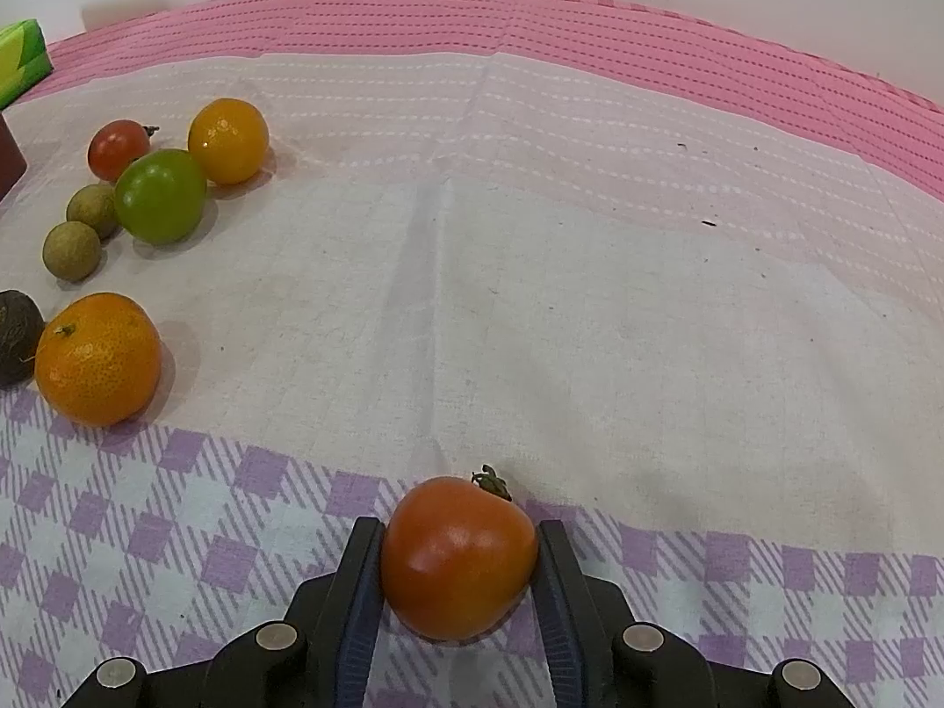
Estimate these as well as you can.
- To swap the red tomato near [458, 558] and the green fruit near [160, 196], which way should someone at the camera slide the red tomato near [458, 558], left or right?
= left
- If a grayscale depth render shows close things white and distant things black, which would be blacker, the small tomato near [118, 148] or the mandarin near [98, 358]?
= the small tomato
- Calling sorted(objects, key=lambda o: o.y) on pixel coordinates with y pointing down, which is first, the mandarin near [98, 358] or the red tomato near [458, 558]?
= the mandarin
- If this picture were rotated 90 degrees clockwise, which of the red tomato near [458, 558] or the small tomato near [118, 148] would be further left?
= the red tomato
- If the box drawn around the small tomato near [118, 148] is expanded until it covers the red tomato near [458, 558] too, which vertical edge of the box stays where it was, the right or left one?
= left
